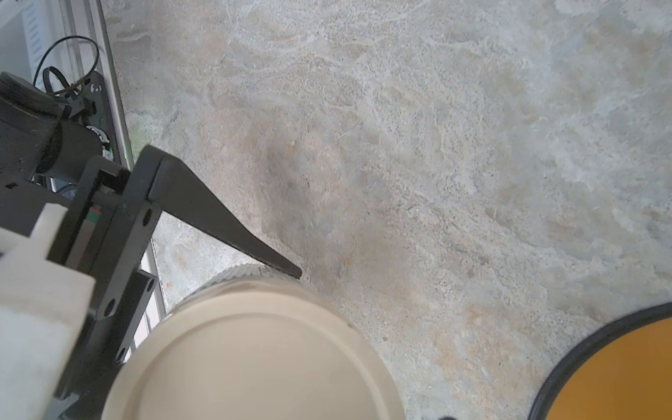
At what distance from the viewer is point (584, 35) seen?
0.299m

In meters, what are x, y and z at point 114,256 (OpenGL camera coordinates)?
(-0.095, -0.018, -0.125)

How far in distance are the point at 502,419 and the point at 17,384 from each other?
30.6 centimetres

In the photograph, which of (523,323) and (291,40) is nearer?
(523,323)

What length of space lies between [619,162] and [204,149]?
1.146ft

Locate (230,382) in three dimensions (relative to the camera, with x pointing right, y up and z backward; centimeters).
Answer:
(-2.6, -3.9, -7.4)

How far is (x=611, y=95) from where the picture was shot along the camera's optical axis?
0.950ft

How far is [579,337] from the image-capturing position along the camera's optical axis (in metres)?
0.268

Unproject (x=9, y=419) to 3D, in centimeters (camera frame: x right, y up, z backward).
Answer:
(-6.5, -3.9, -5.2)

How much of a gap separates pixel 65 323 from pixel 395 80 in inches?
12.20

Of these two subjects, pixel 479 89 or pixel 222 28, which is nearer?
pixel 479 89

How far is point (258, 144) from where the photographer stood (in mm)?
335

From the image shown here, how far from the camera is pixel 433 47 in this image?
31.8 centimetres

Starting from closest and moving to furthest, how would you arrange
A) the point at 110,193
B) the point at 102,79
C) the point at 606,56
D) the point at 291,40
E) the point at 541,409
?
the point at 110,193 → the point at 541,409 → the point at 606,56 → the point at 291,40 → the point at 102,79

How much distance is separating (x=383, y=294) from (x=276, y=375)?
0.225m

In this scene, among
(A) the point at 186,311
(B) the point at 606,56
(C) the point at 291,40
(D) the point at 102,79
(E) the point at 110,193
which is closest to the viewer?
(A) the point at 186,311

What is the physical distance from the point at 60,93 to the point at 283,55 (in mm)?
291

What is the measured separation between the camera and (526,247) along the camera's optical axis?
0.925ft

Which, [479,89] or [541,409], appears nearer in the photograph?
[541,409]

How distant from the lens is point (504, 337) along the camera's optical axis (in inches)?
10.79

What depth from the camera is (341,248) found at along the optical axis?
0.305 meters

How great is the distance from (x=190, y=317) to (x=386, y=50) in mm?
308

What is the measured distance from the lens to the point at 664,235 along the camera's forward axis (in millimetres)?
270
